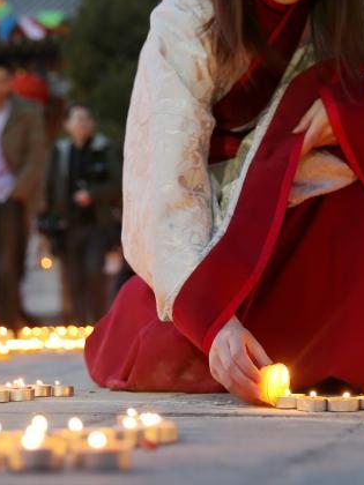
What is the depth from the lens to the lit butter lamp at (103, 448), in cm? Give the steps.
Edge pixels: (75, 452), (132, 452)
True span parallel to the image plane ~ 7.3 cm
Span in pixels = 132 - 75 = 57 px
Focal length ~ 1380 px
Distance from the camera = focal length * true span / span in pixels = 1380 * 7.3 / 57 = 176.7 cm
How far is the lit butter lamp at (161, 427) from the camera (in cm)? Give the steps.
Edge pixels: (141, 431), (178, 431)
True span parallel to the image plane ~ 5.5 cm
Span in pixels = 178 - 141 = 37 px
Distance from the camera = focal length * true span / span in pixels = 1380 * 5.5 / 37 = 205.1 cm
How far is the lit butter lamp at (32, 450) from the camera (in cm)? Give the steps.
Edge pixels: (8, 460), (62, 460)
True span parallel to the image plane ~ 6.8 cm
Span in pixels = 62 - 8 = 54 px
Distance from the camera = focal length * true span / span in pixels = 1380 * 6.8 / 54 = 173.8 cm
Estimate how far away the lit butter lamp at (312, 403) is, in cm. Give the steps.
Edge pixels: (296, 402), (327, 402)
True span parallel to the image plane ~ 5.8 cm
Span in pixels = 327 - 296 = 31 px
Distance from the camera = focal length * true span / span in pixels = 1380 * 5.8 / 31 = 258.2 cm
